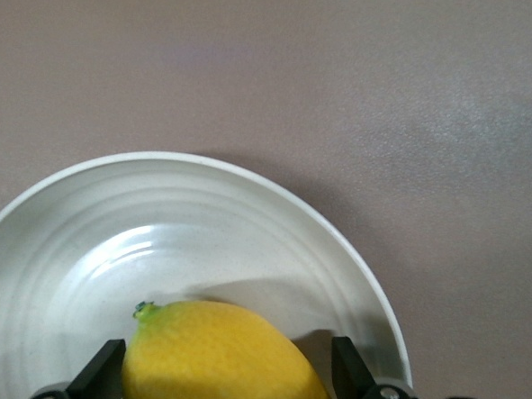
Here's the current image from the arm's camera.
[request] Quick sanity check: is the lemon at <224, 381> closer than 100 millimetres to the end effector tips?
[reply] yes
